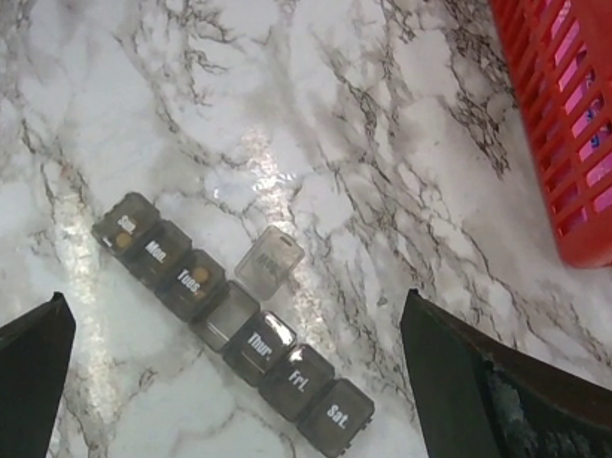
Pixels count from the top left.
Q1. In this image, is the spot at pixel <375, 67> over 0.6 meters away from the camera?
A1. no

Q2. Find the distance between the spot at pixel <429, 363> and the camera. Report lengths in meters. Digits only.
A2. 0.13

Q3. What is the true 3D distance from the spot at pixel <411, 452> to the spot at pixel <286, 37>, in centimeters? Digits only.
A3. 30

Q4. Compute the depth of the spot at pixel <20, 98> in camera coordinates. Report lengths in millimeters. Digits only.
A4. 412

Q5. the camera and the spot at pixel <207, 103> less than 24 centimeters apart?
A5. no

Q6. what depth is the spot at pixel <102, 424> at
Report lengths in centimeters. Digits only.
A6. 33

